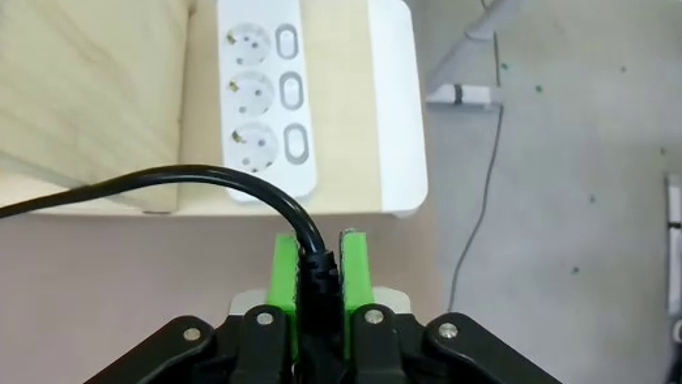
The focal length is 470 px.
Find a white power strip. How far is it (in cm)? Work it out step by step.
Pixel: (263, 80)
Endpoints: (221, 98), (307, 89)
Apparent span = sqrt((307 - 221)^2 + (98 - 89)^2) = 86 px
Actual span: about 6.7 cm
Distance = focal length * actual span / apparent span = 470 * 6.7 / 86 = 36.6 cm
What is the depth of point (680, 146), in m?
1.430
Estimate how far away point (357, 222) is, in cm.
43.1
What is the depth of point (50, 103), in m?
0.156
